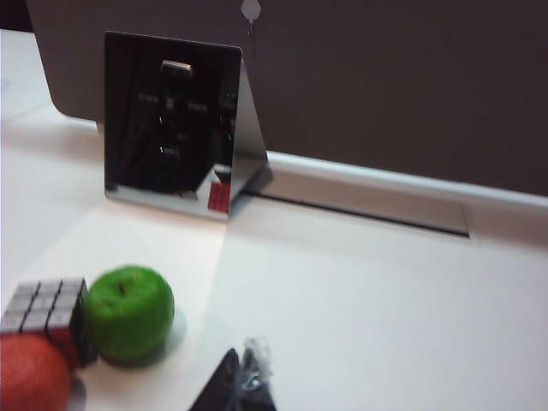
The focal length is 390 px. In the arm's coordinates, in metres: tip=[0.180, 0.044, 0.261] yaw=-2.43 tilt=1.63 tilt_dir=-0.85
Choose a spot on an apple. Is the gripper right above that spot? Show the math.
Apple: at (128, 312)
Where the gripper would land: below the picture
Error right in the picture ≈ -0.113 m
Error up in the picture ≈ 0.180 m
Picture right, in the arm's axes = (cos(yaw), sin(yaw)) = (cos(-2.43), sin(-2.43)) = (-0.757, -0.653)
Picture up, in the arm's axes = (-sin(yaw), cos(yaw)) = (0.653, -0.757)
Move = error right × picture right + error up × picture up = -0.113 × (-0.757, -0.653) + 0.180 × (0.653, -0.757) = (0.203, -0.062) m
New position = tip + move = (0.180, 0.044) + (0.203, -0.062) = (0.383, -0.018) m
Length of the move = √(0.203² + (-0.062)²) = 0.212 m
Lined up (within 0.02 m)? 0.212 ≥ 0.02, so no
